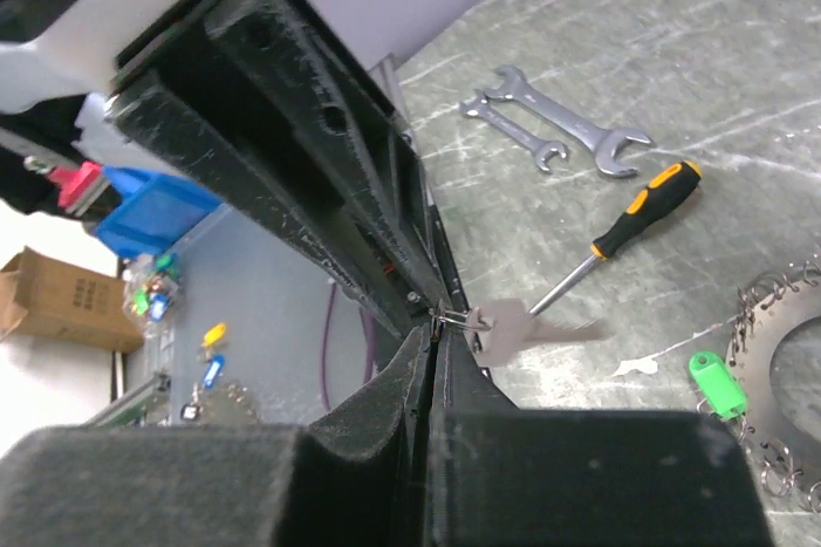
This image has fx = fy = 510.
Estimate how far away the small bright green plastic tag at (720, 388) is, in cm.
32.9
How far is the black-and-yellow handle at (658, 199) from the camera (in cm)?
38.7
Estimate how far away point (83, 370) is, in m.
2.375
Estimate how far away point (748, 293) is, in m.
0.365
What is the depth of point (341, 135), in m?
0.171
